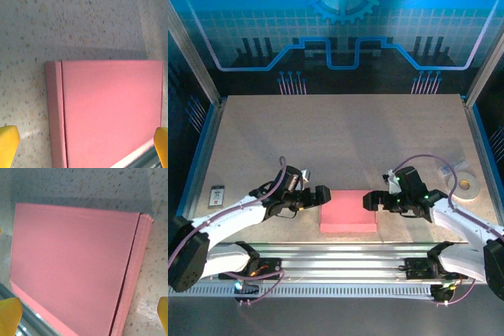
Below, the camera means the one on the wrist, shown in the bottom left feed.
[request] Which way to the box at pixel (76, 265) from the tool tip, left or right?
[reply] left
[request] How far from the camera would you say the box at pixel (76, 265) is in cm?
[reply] 14.3 cm
